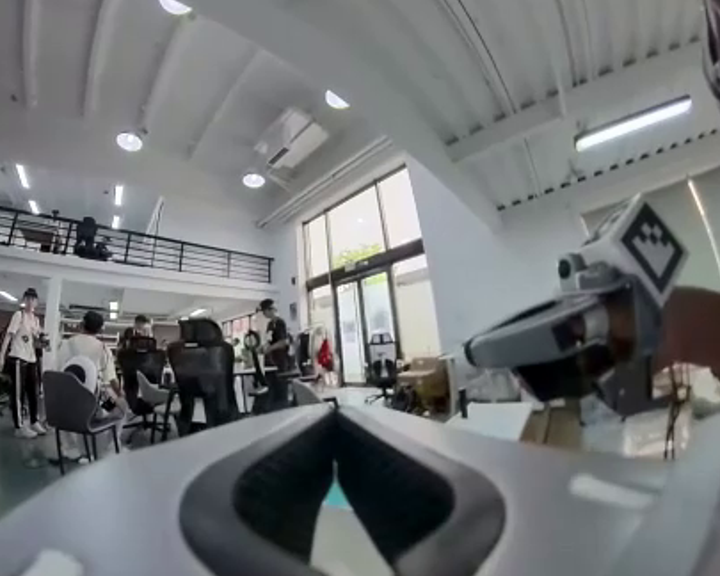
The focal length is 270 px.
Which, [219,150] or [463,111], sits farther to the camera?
[219,150]

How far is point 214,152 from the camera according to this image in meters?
5.866

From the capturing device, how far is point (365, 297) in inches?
237.23

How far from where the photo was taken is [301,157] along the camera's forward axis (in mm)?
5880

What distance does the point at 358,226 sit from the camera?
6285 millimetres

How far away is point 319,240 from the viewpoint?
7162 millimetres

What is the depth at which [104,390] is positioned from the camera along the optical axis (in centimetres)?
148.6

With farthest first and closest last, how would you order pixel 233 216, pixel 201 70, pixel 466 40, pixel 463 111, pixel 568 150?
pixel 233 216 > pixel 201 70 > pixel 568 150 > pixel 463 111 > pixel 466 40

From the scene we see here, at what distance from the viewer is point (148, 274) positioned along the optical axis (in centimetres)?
493.4

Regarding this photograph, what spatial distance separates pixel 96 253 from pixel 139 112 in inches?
135.79

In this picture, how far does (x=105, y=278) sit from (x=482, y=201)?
6.939 metres

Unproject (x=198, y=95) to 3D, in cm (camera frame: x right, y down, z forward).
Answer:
(-338.9, -415.7, 434.3)

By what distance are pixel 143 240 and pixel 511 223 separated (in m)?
7.692

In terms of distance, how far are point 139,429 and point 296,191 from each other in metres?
5.945

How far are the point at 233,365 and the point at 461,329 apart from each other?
11.712 feet

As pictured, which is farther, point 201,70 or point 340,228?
point 340,228

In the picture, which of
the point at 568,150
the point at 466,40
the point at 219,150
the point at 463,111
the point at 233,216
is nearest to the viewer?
the point at 466,40

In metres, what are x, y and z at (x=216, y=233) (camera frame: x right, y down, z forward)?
(-3.949, -1.489, 6.666)

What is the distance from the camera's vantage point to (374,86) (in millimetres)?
1435

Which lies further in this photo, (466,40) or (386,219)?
(386,219)

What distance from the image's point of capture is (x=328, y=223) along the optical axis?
6.949 metres

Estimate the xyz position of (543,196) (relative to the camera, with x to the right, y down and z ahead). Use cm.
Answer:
(270.2, -130.3, 346.5)

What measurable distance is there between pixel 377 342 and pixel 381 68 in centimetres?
347.2
